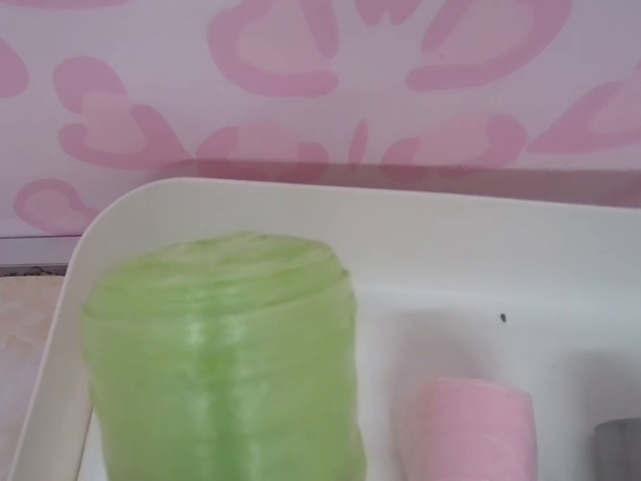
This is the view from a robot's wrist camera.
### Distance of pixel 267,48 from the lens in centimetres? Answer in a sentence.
It's 20.9 cm away.

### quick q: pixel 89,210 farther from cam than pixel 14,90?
Yes

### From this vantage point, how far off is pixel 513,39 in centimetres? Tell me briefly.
About 22.1 cm from the camera.

